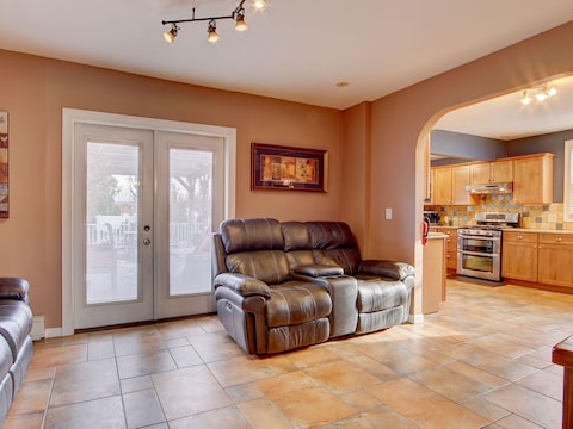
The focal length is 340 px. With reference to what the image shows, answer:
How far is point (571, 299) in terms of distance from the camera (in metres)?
5.00

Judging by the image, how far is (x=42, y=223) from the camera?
9.73 feet

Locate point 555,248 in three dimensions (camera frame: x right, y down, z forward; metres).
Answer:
(4.05, 0.51, 5.44)

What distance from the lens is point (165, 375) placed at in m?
2.40

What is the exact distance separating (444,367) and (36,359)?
125 inches

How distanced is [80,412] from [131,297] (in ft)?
5.24

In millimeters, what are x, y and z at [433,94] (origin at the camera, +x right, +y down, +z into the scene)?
(1487, -1219, 3575)

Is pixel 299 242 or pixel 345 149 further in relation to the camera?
pixel 345 149

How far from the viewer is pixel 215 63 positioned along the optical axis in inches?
125

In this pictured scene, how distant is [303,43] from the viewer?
9.31ft

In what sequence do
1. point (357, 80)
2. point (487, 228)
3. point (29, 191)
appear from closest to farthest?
point (29, 191), point (357, 80), point (487, 228)

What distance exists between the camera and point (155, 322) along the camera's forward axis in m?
3.51

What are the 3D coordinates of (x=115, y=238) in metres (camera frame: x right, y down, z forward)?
(-1.73, 0.25, 3.33)

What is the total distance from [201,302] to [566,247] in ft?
17.5

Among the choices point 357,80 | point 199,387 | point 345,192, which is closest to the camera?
point 199,387

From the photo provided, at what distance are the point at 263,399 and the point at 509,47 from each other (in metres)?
3.31

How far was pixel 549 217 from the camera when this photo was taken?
606 cm

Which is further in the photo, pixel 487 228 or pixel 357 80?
pixel 487 228

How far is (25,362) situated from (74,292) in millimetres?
1094

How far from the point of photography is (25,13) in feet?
7.49

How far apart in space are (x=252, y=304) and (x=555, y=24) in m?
3.04

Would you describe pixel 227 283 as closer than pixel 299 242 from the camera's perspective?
Yes

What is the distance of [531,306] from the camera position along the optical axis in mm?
4576
